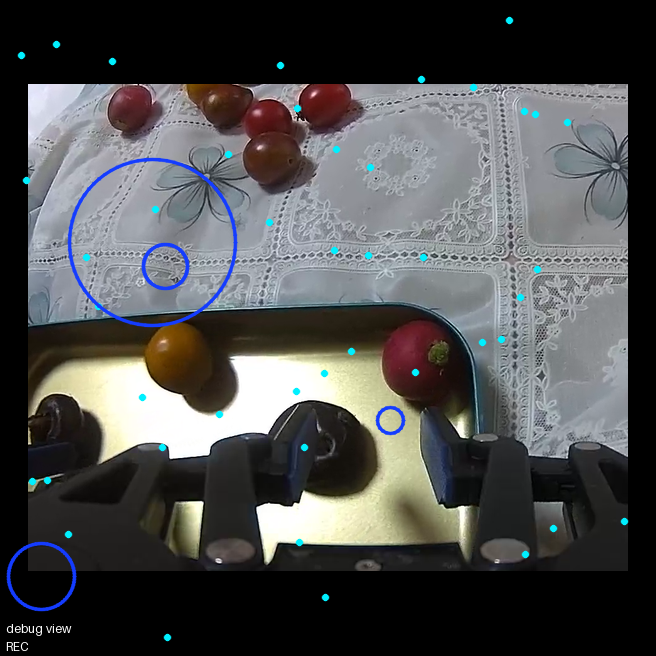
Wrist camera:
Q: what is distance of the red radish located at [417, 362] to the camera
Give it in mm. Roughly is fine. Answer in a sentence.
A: The image puts the red radish located at [417, 362] at a depth of 202 mm.
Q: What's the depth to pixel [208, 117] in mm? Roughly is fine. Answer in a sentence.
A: The camera is separated from pixel [208, 117] by 329 mm.
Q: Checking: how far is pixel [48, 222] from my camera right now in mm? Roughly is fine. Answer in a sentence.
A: The scene depth at pixel [48, 222] is 342 mm.
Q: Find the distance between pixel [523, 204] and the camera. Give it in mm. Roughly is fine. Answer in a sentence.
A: The distance from the camera to pixel [523, 204] comes out to 236 mm.
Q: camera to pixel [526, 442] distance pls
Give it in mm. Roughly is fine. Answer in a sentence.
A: The scene depth at pixel [526, 442] is 197 mm.
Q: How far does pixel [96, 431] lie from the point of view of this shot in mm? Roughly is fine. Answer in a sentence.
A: The range from the camera to pixel [96, 431] is 267 mm.
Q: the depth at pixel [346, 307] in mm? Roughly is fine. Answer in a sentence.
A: The estimated depth of pixel [346, 307] from the camera is 220 mm.
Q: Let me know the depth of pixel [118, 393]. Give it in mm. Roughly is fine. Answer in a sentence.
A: The camera sees pixel [118, 393] at a depth of 272 mm.
